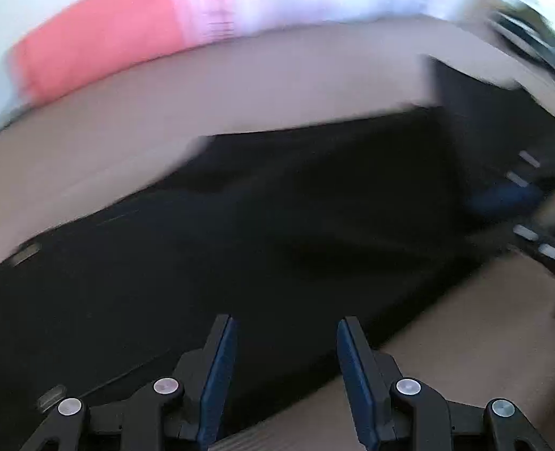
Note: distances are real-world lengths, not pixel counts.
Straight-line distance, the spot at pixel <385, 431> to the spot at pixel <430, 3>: 85.8 centimeters.
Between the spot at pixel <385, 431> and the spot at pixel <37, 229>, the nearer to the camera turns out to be the spot at pixel <385, 431>.
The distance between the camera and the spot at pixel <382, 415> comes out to 6.7 centimeters.
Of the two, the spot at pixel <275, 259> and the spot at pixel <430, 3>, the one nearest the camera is the spot at pixel <275, 259>.
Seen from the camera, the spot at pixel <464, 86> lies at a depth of 40.3 centimeters.
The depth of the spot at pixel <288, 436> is 17.0 centimeters.
